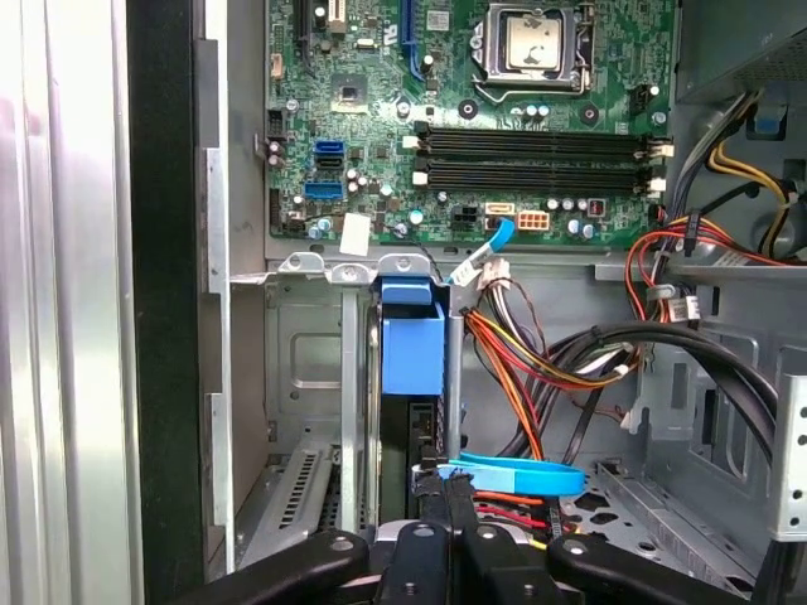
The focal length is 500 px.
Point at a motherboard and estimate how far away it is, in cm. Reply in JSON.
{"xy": [438, 119], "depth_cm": 30.1}
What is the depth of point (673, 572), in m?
0.10
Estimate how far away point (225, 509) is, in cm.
16.3
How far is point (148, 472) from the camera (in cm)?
15.4
